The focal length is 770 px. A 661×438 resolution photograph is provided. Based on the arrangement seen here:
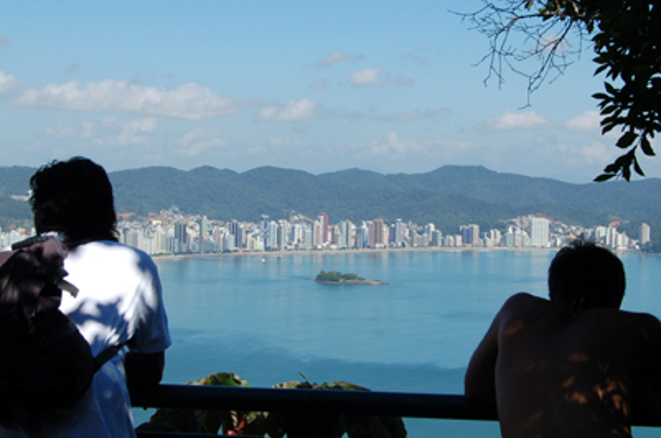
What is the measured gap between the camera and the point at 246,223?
74232 millimetres

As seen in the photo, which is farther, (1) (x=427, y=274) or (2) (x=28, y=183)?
(1) (x=427, y=274)

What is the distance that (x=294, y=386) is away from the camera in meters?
2.71

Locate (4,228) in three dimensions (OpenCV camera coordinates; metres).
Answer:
(-13.17, 0.34, 31.41)

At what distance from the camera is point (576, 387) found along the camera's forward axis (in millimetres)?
1902

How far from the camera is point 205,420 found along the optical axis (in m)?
2.64

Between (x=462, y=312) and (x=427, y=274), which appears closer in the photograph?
(x=462, y=312)

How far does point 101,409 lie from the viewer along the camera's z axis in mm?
1912

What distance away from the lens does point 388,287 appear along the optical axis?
201ft

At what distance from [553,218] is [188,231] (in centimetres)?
3085

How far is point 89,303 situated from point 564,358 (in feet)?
3.92

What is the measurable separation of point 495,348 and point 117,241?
3.54 ft

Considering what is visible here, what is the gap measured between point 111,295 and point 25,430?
14.2 inches

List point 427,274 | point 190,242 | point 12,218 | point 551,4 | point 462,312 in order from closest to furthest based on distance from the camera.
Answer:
1. point 551,4
2. point 12,218
3. point 462,312
4. point 190,242
5. point 427,274

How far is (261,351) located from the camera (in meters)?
33.3

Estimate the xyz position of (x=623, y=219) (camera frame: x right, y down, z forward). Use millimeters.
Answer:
(22938, 50, 59401)

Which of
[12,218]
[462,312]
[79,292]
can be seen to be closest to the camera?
[79,292]

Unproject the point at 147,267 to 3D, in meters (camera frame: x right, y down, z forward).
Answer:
(-0.48, 0.13, 2.04)

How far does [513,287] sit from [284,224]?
88.6ft

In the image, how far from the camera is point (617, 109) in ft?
7.96

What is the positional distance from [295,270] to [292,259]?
6.62 metres

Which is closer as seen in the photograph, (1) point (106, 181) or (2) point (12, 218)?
(1) point (106, 181)

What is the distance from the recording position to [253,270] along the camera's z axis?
231ft
